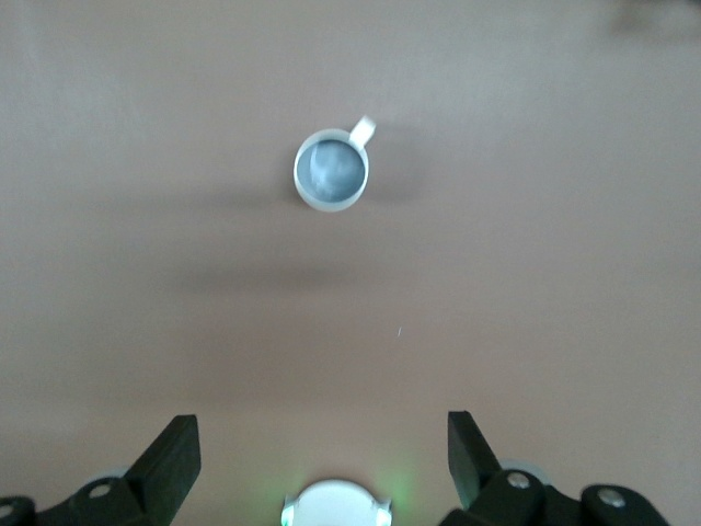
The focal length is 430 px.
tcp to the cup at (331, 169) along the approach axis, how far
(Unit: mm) 407 millimeters ahead.
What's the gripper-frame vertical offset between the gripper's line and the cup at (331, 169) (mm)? You need 138 millimeters up.
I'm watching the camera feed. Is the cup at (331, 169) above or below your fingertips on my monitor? The cup at (331, 169) appears above the fingertips in the picture.
